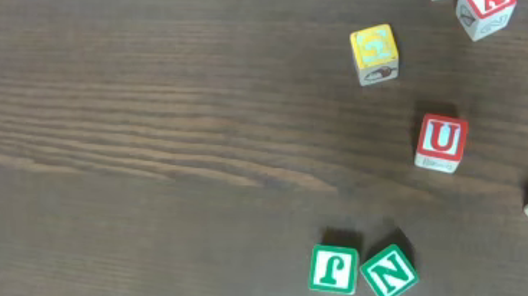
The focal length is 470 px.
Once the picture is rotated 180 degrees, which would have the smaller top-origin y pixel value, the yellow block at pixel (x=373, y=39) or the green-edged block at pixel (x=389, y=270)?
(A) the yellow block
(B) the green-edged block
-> (B) the green-edged block
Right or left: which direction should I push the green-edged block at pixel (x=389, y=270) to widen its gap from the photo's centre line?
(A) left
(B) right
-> (B) right
